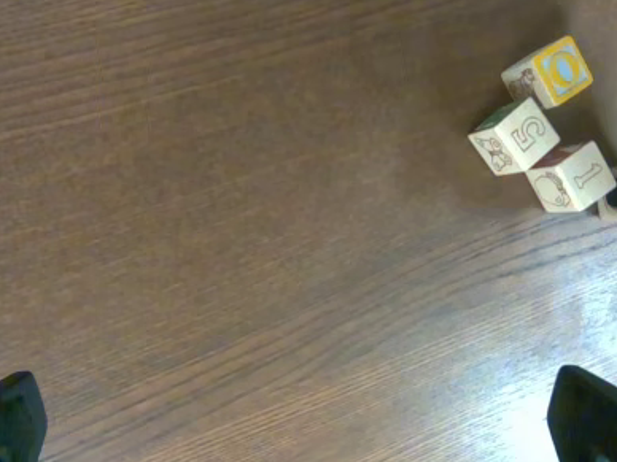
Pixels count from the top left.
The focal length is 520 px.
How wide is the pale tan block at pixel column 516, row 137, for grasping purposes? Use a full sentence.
From the image, the width of the pale tan block at pixel column 516, row 137 is estimated at 0.04 meters.
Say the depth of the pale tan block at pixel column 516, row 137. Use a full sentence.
By my estimate, the pale tan block at pixel column 516, row 137 is 0.28 meters from the camera.
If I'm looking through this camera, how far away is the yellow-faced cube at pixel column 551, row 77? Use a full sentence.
The distance from the camera to the yellow-faced cube at pixel column 551, row 77 is 0.29 meters.
